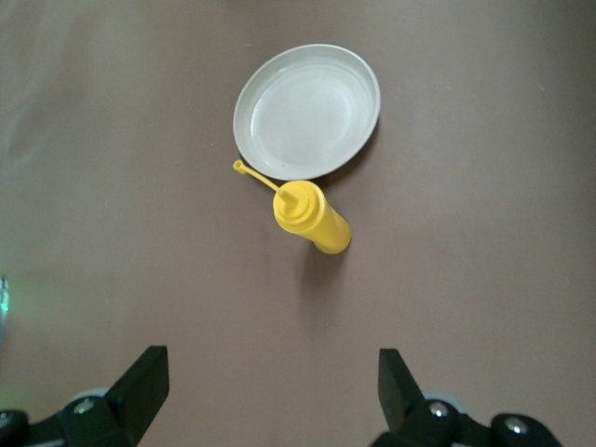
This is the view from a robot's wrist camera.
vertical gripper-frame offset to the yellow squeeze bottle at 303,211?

2.1 inches up

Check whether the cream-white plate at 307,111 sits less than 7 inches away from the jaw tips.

no

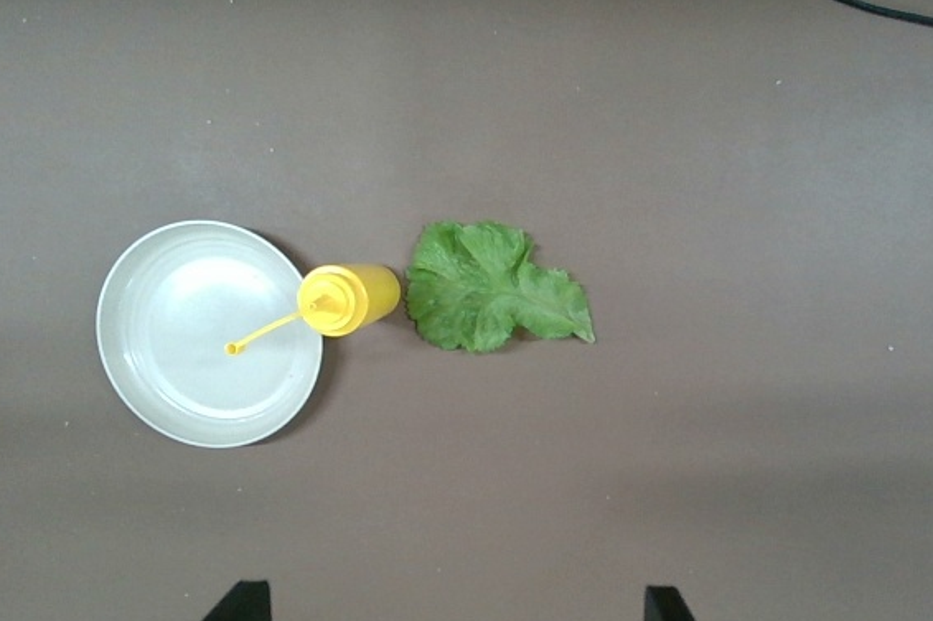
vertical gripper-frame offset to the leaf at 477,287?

3.3 inches up

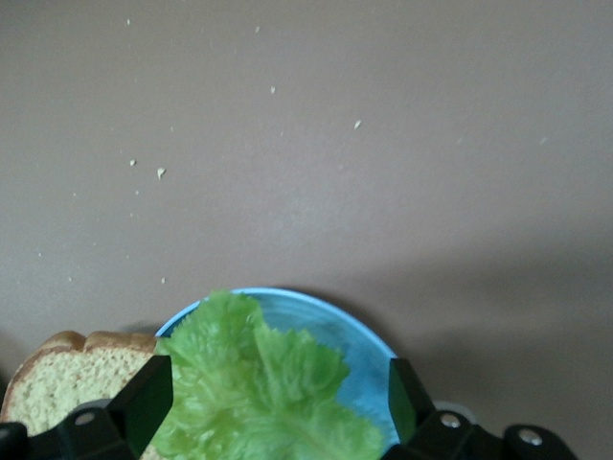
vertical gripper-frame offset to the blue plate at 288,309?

0.2 inches up

